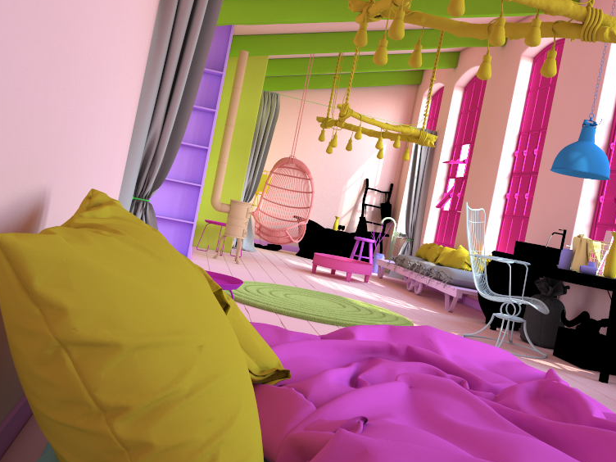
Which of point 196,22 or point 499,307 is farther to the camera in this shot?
point 499,307

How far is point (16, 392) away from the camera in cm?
225

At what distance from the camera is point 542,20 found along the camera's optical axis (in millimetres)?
9627

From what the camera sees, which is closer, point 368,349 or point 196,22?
point 368,349

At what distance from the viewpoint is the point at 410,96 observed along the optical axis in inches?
586

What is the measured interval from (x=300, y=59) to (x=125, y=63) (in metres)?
9.22

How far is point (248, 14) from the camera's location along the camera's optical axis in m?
8.11

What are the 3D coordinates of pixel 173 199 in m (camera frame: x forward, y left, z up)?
(9.12, 1.70, 0.40)

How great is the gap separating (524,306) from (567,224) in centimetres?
104

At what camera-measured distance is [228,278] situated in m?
3.91

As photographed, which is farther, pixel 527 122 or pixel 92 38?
pixel 527 122

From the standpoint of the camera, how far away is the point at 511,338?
22.6 ft

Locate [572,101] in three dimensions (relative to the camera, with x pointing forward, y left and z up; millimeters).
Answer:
(8419, -3072, 1496)

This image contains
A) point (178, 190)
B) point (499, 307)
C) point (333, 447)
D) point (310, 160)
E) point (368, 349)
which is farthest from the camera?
point (310, 160)

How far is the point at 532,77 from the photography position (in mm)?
10116

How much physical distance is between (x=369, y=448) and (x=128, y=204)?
3.00 meters

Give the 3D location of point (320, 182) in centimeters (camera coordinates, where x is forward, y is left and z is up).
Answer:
(1468, -26, 99)

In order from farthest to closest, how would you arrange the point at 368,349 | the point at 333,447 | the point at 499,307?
1. the point at 499,307
2. the point at 368,349
3. the point at 333,447

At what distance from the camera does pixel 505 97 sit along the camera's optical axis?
10.4 meters

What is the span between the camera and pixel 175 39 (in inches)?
171

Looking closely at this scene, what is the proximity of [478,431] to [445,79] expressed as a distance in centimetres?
1196

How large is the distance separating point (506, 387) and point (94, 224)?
60.5 inches

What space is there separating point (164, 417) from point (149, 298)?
213 mm
